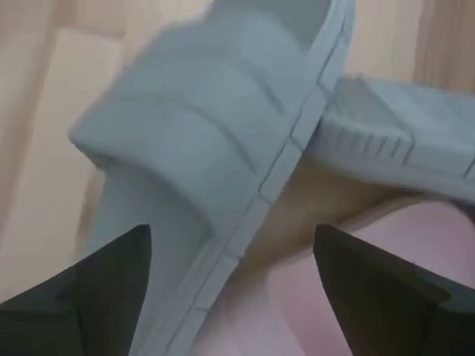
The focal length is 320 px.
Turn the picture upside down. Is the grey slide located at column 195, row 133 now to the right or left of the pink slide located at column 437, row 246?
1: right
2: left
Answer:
1
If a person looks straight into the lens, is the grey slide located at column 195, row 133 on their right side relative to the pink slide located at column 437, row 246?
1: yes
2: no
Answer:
1
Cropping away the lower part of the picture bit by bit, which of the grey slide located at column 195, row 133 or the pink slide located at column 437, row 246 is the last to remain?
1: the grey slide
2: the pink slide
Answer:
1
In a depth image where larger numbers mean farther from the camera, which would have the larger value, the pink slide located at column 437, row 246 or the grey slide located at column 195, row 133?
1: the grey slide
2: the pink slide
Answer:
2
